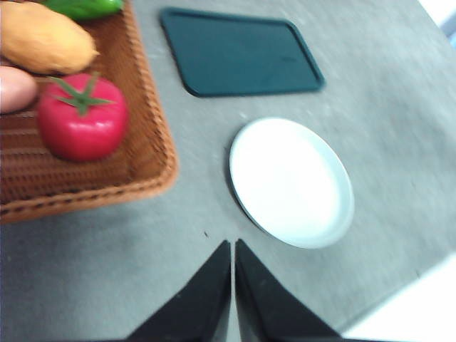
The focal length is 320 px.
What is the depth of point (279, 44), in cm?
58.1
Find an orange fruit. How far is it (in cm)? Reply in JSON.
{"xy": [44, 39], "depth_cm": 31.4}
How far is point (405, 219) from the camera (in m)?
0.51
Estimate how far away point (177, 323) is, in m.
0.07
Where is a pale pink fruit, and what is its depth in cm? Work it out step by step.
Position in the image: (15, 86)
Edge pixels: (19, 69), (19, 109)
Size in the image = 109 − 69 = 40 px
Actual size ≈ 3.7 cm
Depth = focal length × actual size ÷ size in the image = 320 × 3.7 ÷ 40 = 29.6 cm
